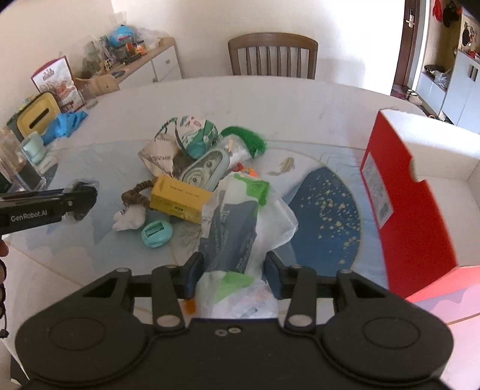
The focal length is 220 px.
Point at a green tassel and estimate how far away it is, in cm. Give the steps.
Location: (246, 139)
Endpoints: (228, 126), (264, 152)
Size in the image = √((264 - 228)² + (152 - 126)²) = 44 px
True size ≈ 6.8 cm
Depth = focal length × true size / size in the image = 220 × 6.8 / 44 = 34.0 cm
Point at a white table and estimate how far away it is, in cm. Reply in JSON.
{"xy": [270, 99], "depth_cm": 44.7}
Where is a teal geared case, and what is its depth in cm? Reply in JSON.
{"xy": [204, 169], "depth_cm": 29.2}
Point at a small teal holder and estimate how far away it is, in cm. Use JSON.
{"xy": [156, 232], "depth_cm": 24.8}
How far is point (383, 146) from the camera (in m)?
0.218
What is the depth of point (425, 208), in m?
0.143
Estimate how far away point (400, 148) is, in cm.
18.3
